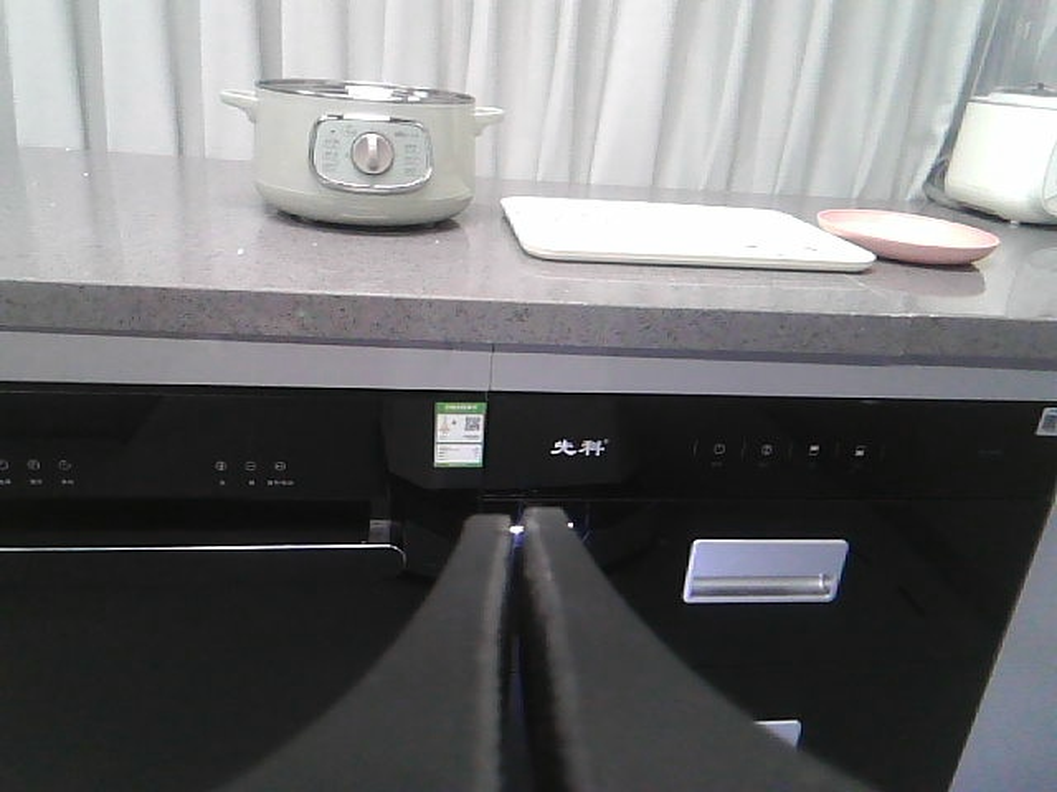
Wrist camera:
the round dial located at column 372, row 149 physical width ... 4.1 cm
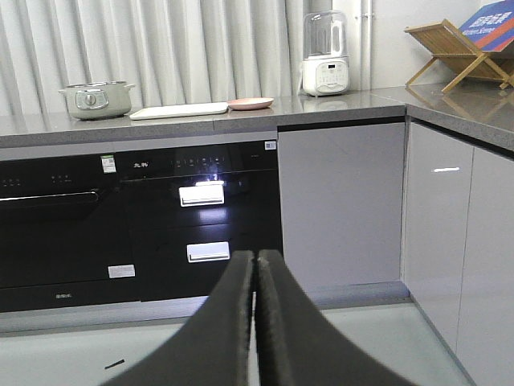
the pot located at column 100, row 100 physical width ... 13.5 cm
